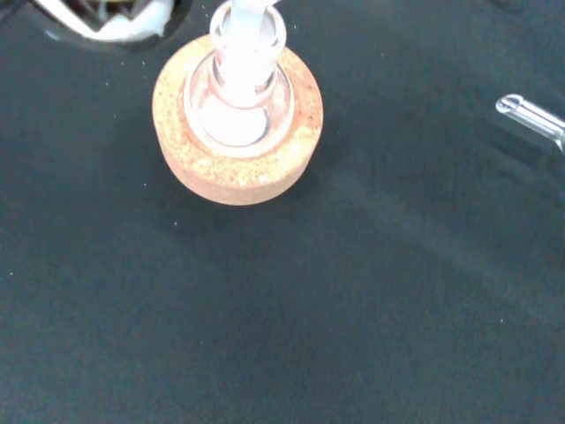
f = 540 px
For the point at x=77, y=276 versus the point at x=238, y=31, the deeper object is the point at x=77, y=276.
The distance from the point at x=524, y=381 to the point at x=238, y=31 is 20.9 cm.
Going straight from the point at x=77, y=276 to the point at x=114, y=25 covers 13.2 cm.
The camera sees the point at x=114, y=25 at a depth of 28.3 cm.
